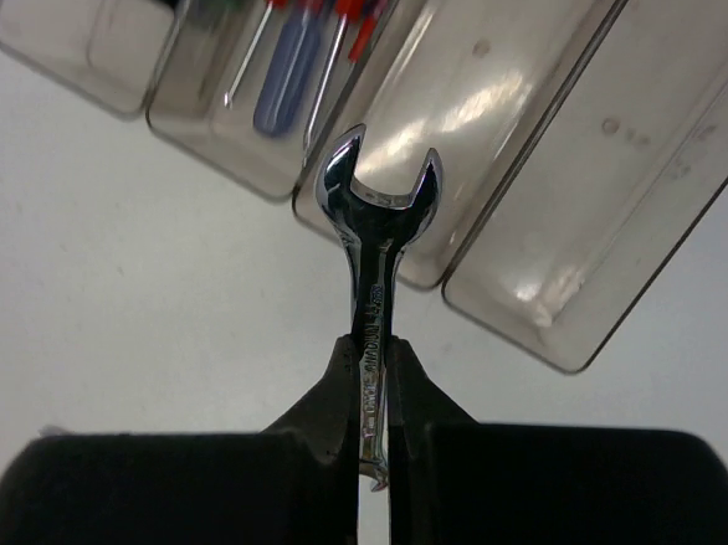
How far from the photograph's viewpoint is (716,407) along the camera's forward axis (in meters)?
0.280

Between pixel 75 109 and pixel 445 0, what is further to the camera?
pixel 75 109

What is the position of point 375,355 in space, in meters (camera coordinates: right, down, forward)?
(0.003, 0.022, 0.130)

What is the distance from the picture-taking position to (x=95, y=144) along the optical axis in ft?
0.972

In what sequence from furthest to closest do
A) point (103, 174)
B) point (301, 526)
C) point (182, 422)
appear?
point (182, 422) > point (103, 174) > point (301, 526)

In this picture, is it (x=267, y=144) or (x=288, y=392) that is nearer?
(x=267, y=144)

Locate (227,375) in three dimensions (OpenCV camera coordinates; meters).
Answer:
(-0.088, 0.067, 0.318)

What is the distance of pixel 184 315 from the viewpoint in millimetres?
313

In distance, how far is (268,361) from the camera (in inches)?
12.27

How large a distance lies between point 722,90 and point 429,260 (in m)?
0.175

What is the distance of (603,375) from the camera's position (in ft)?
0.934

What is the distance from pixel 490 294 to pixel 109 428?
27.3 centimetres

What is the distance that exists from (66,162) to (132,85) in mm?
65

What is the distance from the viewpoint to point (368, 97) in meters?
0.267

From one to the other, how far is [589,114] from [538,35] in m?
0.049

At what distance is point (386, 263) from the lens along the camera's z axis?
0.128 metres

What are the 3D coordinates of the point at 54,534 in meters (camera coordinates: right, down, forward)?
(-0.020, 0.017, 0.031)

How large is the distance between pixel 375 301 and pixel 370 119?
0.550ft

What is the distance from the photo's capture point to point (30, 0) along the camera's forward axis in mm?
279

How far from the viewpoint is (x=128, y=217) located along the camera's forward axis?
0.303 meters

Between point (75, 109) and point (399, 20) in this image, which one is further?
point (75, 109)

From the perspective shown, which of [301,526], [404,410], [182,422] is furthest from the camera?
[182,422]

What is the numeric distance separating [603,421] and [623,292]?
82mm
